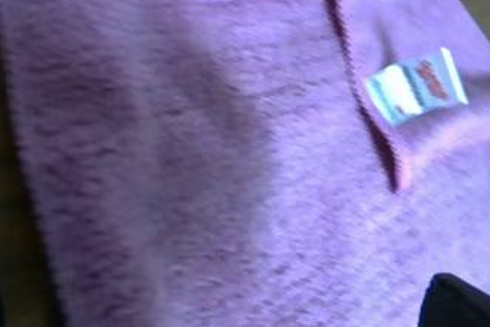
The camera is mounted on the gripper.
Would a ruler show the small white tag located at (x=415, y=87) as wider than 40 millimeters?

no

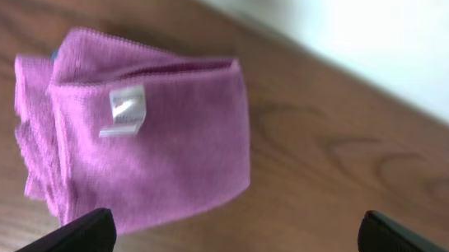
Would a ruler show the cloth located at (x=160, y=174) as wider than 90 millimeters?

yes

